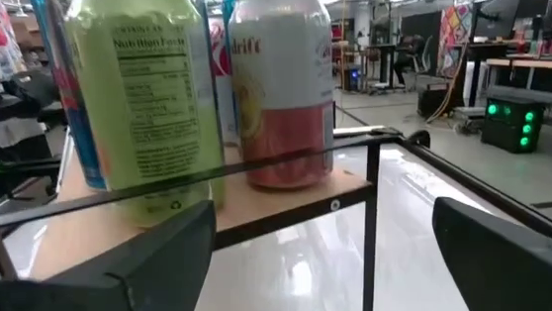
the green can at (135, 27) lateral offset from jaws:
left: 0.08 metres
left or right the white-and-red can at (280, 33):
left
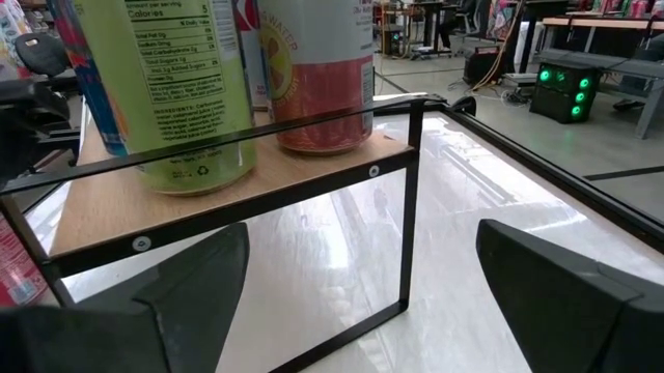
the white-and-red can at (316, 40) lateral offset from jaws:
left: 0.02 metres
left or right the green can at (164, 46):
left
